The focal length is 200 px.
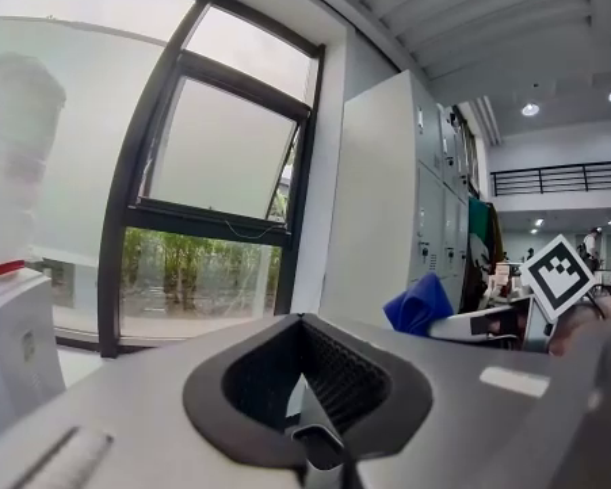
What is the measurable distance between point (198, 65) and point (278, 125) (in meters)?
0.615

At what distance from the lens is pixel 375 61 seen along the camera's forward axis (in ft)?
3.983

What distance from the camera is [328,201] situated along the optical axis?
3.389 feet

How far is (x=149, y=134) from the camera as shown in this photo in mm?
702

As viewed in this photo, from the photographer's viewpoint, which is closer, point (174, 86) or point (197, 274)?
point (174, 86)

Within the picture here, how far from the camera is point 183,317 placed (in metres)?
1.152

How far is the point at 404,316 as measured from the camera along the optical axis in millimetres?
233

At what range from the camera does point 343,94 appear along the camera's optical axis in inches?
39.49

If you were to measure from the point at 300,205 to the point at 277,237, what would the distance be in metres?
0.238

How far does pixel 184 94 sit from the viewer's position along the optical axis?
848 mm

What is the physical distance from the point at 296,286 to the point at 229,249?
47.6 centimetres

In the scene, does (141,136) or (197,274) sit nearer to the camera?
(141,136)

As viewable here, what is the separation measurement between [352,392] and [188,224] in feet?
3.240

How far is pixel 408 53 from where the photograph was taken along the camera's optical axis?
134.3 cm

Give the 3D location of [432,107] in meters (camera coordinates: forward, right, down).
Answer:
(0.781, 0.641, -0.662)

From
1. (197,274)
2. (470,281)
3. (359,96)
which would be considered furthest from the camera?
(470,281)

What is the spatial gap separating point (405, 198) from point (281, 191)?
0.893m

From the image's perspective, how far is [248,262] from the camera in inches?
52.56

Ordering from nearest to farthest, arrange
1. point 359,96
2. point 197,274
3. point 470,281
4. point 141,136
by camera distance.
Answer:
point 141,136, point 359,96, point 197,274, point 470,281

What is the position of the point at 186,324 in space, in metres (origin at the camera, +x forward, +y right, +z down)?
(1.160, -0.742, 0.520)

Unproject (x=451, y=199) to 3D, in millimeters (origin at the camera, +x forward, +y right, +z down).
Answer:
(905, 755, -213)

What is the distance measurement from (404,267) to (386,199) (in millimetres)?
269

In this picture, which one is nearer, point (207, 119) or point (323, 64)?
point (207, 119)
